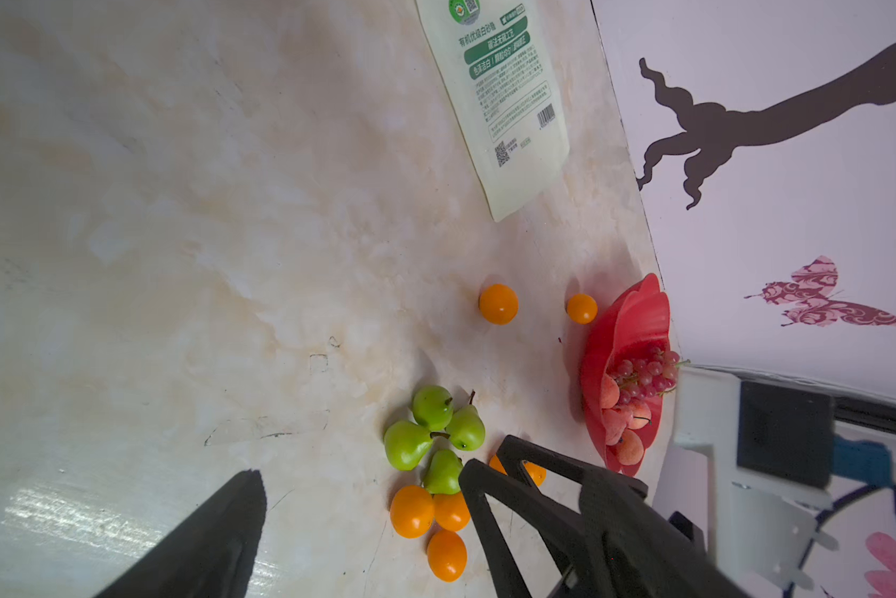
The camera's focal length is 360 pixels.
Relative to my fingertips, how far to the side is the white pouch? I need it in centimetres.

right: 5.4 centimeters

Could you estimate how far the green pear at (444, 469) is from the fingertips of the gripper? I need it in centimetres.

about 20.2 centimeters

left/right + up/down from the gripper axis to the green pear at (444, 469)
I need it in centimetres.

right: 2.2 centimeters, then down: 15.4 centimeters

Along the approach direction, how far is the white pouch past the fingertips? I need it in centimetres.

about 26.9 centimeters

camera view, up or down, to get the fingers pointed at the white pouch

up

